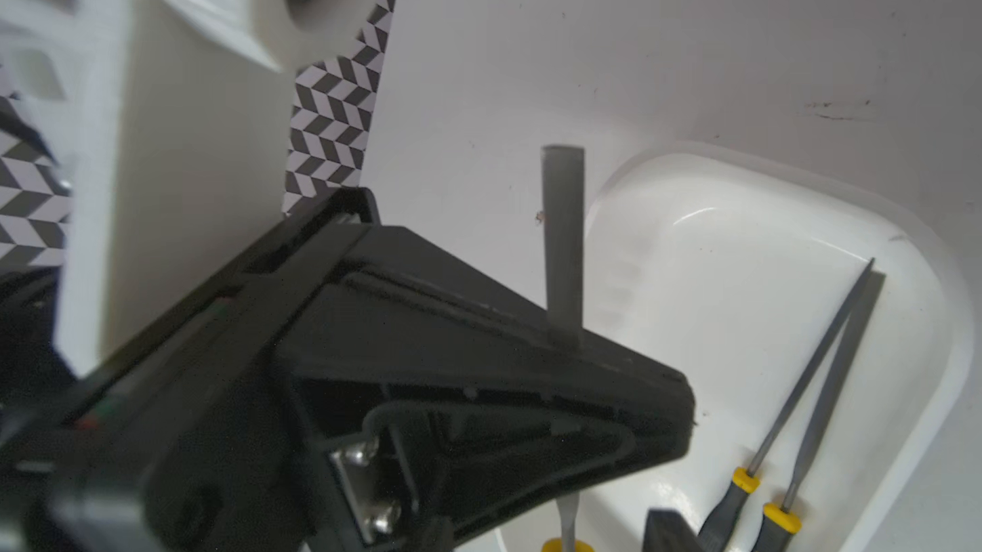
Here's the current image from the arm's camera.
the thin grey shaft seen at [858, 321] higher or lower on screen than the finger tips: higher
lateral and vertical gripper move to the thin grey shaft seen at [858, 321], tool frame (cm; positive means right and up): [16.6, -3.0]
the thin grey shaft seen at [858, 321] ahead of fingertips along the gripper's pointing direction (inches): 4.6
